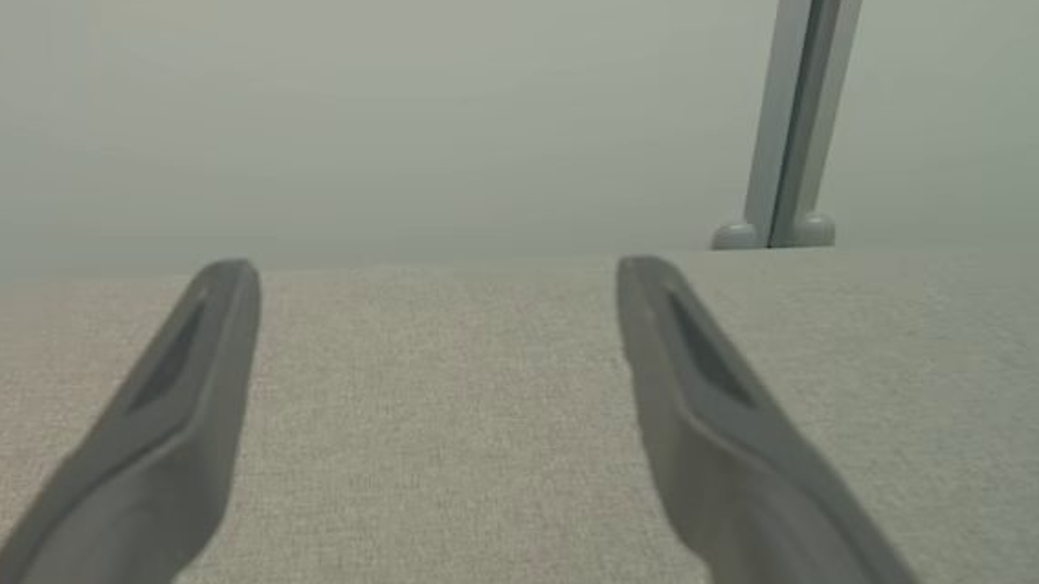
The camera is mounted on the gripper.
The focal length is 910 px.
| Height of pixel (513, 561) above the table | 0cm |
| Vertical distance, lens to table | 22cm |
